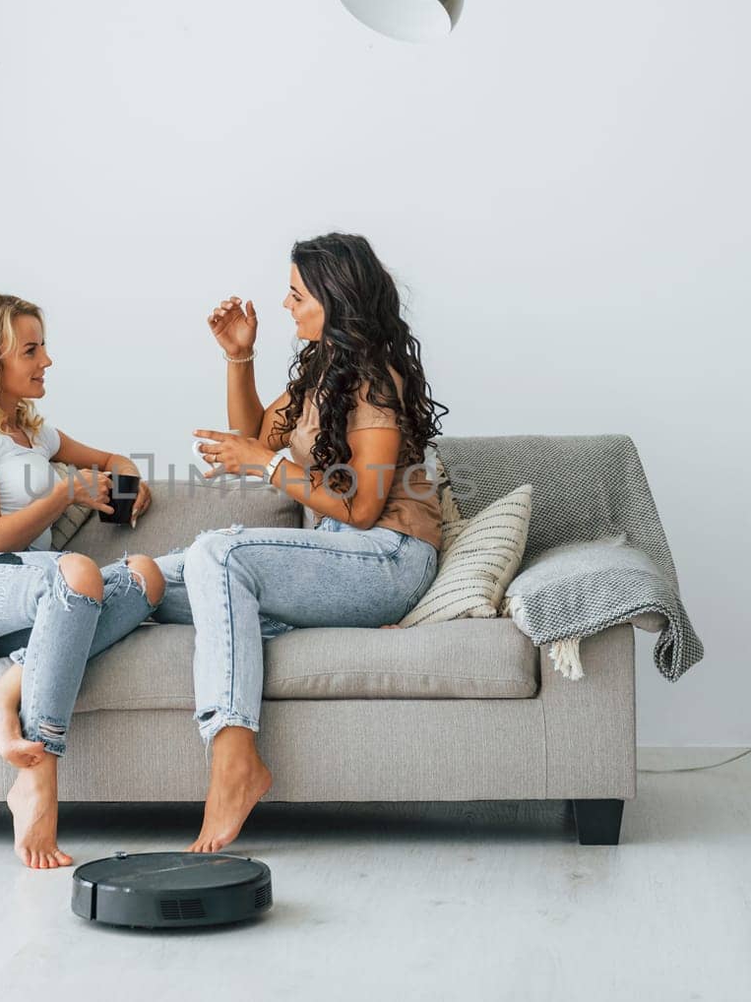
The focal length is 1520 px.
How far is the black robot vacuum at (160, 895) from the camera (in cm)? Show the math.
Edge pixels: (71, 890), (272, 890)
Actual size ≈ 28.1 cm
Size in the image = 272 - 71 = 201 px
Distance = focal length * actual size / size in the image = 1520 * 28.1 / 201 = 212.5 cm
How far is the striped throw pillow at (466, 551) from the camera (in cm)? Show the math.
Edge pixels: (531, 487), (400, 626)
Actual size ≈ 35.3 cm
Size in the image = sqrt((531 - 400)^2 + (626 - 487)^2) = 191 px
Distance = focal length * actual size / size in the image = 1520 * 35.3 / 191 = 280.9 cm
